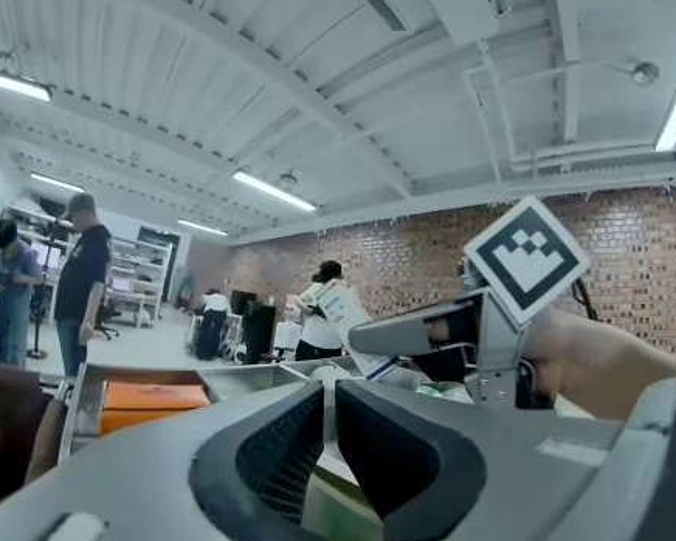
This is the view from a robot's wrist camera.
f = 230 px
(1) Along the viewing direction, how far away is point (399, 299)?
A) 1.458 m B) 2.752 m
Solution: B
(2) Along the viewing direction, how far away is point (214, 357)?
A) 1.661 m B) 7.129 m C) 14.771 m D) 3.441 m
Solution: D
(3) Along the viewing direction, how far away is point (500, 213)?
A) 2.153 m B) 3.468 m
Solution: A
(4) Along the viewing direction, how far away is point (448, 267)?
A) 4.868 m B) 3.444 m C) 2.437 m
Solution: C
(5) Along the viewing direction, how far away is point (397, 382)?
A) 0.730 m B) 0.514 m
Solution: A
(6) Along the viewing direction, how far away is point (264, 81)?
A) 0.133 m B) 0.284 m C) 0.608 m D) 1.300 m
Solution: D
